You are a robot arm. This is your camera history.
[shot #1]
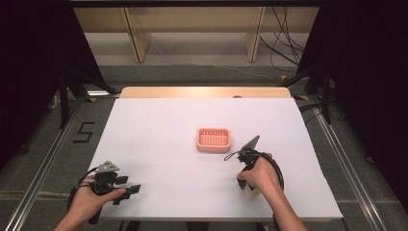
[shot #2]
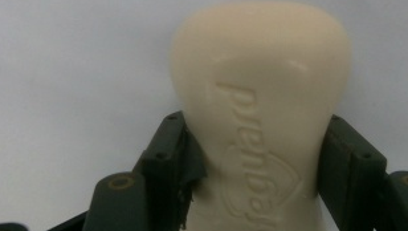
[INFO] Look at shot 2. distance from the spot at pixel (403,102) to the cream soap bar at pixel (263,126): 2.4 inches
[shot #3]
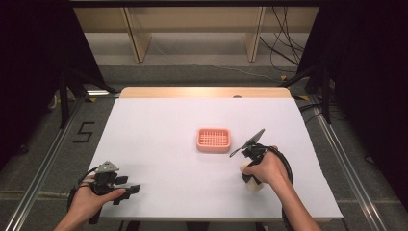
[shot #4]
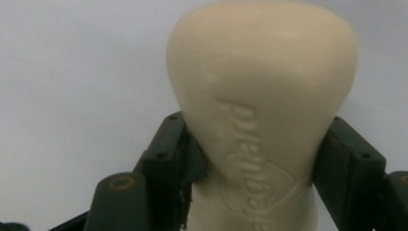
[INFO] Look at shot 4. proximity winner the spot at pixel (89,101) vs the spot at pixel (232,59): the spot at pixel (232,59)
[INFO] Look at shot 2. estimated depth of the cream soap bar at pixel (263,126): 3.0 inches
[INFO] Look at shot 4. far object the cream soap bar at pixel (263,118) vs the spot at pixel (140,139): the spot at pixel (140,139)
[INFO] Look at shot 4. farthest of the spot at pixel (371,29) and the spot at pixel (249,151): the spot at pixel (371,29)
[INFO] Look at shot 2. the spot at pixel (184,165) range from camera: 3.2 inches
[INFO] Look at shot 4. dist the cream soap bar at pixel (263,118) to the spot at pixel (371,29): 3.1 inches
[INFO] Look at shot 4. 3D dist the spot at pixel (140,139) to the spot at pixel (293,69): 3.8 inches
